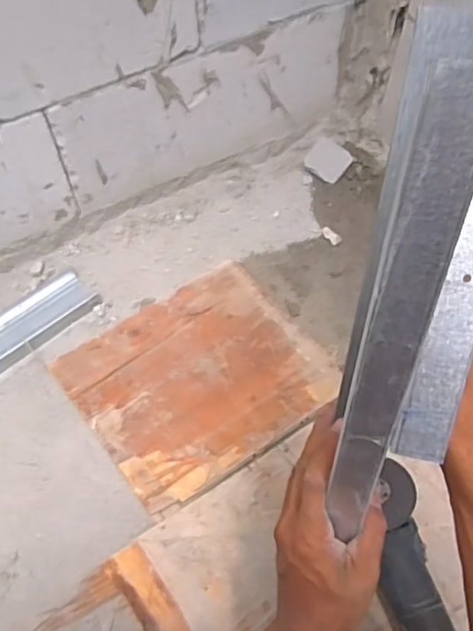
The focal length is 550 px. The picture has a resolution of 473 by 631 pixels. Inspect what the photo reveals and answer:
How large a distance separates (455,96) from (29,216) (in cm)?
84.1

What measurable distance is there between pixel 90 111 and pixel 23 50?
0.123 m

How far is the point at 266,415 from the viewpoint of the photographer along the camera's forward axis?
772 mm

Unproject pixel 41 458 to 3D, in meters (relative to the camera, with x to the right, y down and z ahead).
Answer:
(-0.281, 0.211, 0.755)

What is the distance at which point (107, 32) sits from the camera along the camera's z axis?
0.788m

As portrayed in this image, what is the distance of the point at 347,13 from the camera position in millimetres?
964

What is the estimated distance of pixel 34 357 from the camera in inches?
33.56

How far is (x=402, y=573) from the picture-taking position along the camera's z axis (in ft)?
1.972

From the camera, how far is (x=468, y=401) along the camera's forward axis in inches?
12.25

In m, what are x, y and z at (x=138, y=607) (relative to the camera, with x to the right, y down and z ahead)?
(-0.123, 0.368, 0.634)

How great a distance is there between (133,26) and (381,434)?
2.297 feet

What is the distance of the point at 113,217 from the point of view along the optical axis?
40.00 inches

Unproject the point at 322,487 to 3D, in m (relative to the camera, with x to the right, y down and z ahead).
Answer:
(0.060, 0.123, 0.370)

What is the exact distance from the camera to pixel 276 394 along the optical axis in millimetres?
789

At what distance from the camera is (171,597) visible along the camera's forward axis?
0.632 metres

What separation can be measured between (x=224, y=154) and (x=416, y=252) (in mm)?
849

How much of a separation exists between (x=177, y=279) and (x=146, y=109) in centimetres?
26.8

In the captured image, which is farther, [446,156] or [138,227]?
[138,227]

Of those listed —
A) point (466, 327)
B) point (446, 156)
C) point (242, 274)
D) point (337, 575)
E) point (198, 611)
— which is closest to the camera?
point (446, 156)

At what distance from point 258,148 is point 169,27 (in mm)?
295

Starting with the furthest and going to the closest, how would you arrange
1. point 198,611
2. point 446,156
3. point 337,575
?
point 198,611, point 337,575, point 446,156

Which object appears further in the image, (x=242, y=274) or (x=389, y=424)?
(x=242, y=274)
